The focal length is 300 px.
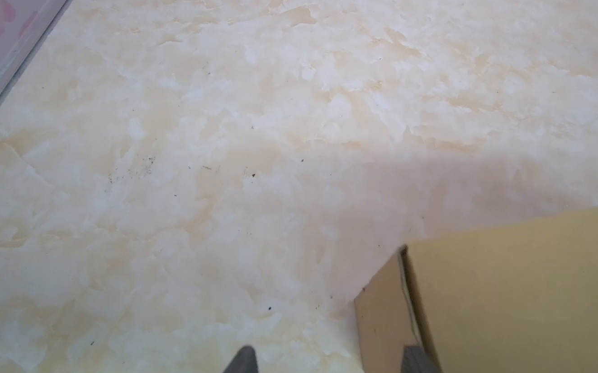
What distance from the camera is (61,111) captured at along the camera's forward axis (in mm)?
329

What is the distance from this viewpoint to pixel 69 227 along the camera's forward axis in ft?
0.93

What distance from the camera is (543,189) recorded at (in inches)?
10.39

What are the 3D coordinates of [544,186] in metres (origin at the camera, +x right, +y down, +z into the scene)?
(0.234, 0.000, 0.265)

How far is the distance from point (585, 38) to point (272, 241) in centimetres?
42.1

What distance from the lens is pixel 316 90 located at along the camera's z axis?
320 mm

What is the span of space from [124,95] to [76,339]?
21.4cm

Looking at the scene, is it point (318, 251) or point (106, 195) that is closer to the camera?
point (318, 251)

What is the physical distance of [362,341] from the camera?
0.712ft

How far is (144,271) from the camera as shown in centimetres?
26.3

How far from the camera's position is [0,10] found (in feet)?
1.33

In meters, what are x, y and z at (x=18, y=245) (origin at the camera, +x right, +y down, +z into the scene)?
(-0.232, 0.047, 0.279)

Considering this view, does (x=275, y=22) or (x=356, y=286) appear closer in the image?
(x=356, y=286)

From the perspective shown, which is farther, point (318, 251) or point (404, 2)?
point (404, 2)

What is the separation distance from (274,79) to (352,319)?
23.4cm

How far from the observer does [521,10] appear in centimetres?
34.7

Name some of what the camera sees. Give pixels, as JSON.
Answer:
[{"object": "paper box", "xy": [562, 286]}]

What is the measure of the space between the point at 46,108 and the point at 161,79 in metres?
0.11
